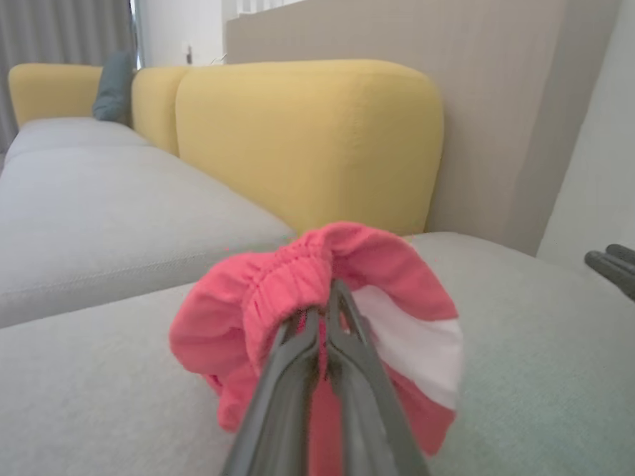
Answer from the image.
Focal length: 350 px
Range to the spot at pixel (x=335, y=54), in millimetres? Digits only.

1120

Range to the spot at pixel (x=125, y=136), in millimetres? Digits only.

1658

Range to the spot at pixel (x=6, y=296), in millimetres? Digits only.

471

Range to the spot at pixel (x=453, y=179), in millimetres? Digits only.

844

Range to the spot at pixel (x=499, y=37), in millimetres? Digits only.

714

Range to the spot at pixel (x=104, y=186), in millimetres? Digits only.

830

